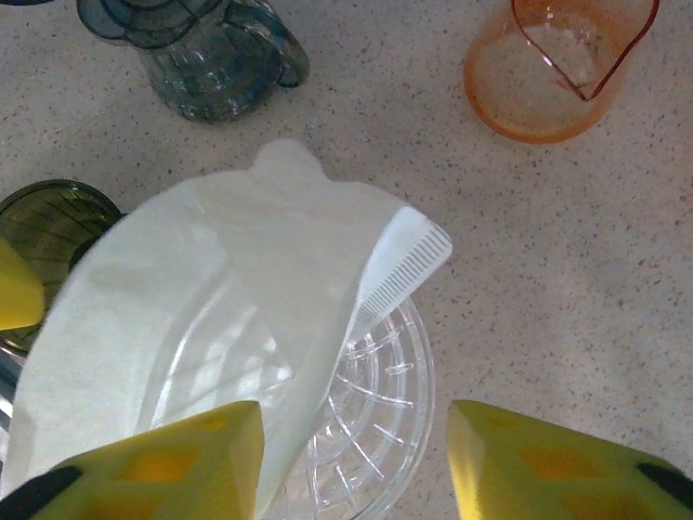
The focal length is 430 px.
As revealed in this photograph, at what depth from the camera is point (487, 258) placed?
0.298 metres

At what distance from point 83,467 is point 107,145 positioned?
1.123 ft

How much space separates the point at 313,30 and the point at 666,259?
306mm

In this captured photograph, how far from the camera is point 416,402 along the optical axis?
0.287 m

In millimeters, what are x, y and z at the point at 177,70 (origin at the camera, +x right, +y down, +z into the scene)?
(-111, -126, 273)

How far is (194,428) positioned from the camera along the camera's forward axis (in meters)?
0.077

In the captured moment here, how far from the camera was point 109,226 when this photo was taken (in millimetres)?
278

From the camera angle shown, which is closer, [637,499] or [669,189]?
[637,499]

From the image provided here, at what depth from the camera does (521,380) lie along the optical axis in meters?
0.286

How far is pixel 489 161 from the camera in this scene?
30.5 cm

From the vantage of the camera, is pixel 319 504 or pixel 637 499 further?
pixel 319 504

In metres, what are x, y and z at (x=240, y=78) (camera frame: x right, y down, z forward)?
(-0.074, -0.129, 0.292)

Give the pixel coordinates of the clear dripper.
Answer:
[380,401]

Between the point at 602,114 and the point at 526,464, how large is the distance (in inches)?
12.22

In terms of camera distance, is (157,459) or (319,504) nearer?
(157,459)

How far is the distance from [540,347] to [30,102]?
17.65 inches

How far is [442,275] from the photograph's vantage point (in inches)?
11.79

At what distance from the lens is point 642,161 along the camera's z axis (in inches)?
11.52
